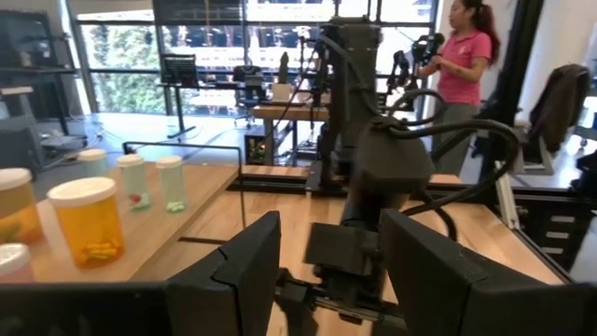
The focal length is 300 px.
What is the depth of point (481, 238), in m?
0.575
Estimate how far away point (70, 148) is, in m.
3.295
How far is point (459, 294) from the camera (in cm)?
6.1
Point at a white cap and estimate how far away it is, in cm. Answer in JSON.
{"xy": [84, 191], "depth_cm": 23.7}
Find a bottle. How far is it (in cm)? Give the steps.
Location: (131, 162)
Opposite edges: (129, 155), (142, 208)
Apparent size = √((142 - 129)² + (208 - 155)²) = 55 px
Physical size ≈ 6.4 cm
Distance from the camera = focal length · physical size / apparent size = 300 · 6.4 / 55 = 34.9 cm
